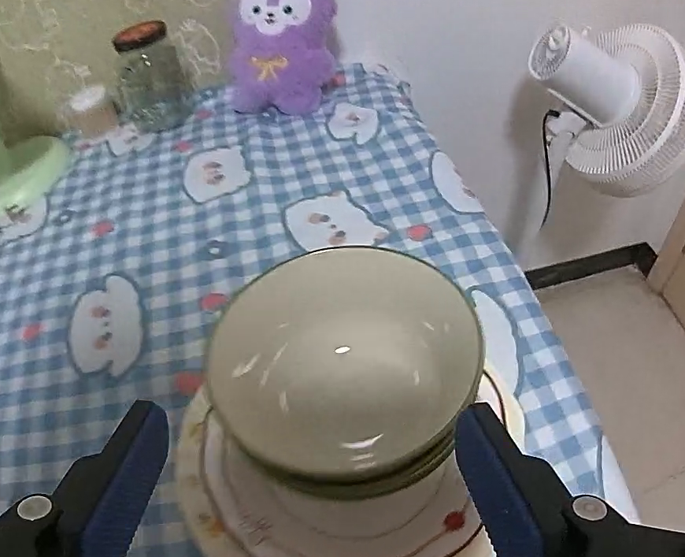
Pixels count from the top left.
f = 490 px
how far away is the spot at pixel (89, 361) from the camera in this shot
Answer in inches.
14.3 inches

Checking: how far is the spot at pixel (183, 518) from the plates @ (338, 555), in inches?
4.6 inches

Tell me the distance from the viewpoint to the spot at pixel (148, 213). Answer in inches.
19.1 inches

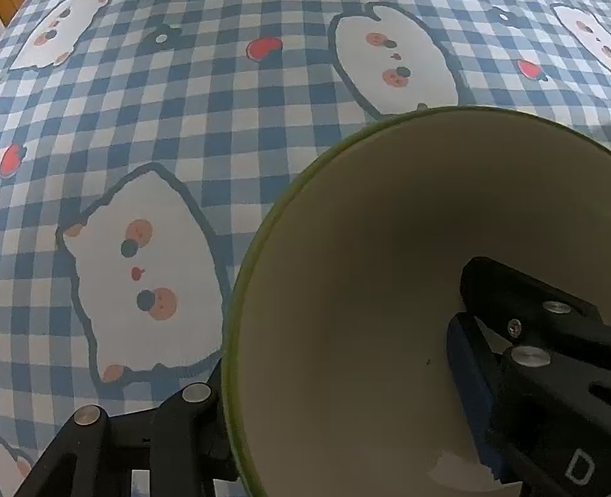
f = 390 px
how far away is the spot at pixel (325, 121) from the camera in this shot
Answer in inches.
7.8 inches

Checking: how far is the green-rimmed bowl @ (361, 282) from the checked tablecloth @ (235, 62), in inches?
6.8 inches

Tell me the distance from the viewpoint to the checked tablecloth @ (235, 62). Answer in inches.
8.4 inches

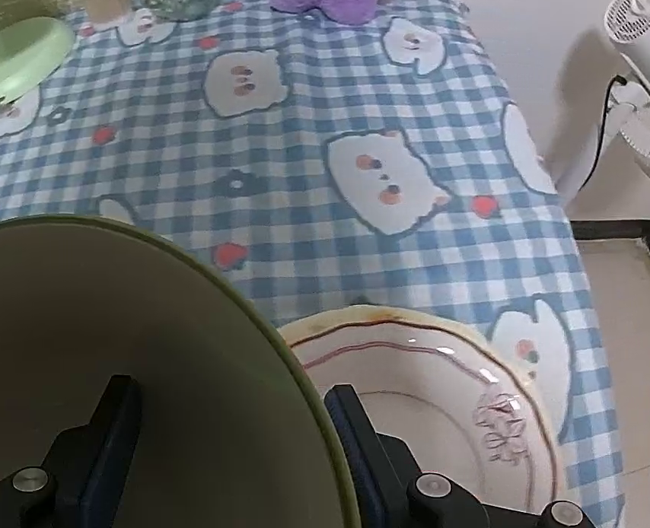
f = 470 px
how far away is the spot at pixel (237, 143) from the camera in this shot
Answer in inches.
14.4 inches

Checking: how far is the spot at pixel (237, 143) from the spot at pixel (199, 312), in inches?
11.9 inches

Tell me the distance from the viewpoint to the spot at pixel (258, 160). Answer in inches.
14.0 inches

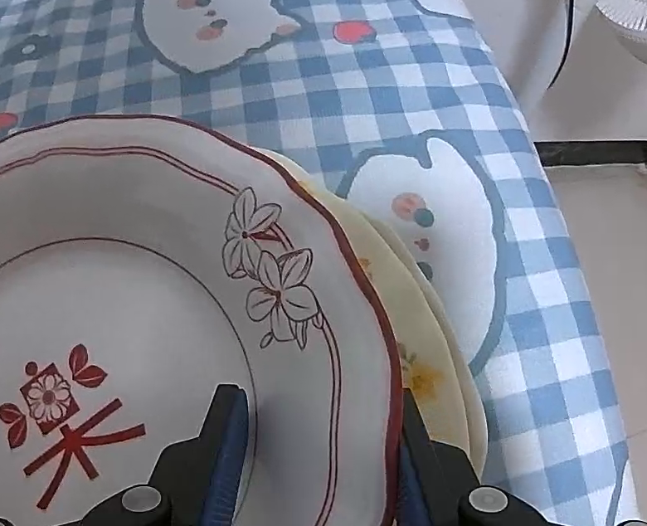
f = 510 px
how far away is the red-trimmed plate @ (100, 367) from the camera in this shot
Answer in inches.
5.3 inches

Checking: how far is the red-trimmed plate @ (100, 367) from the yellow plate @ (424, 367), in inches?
3.5 inches

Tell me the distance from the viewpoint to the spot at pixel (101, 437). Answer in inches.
4.9 inches

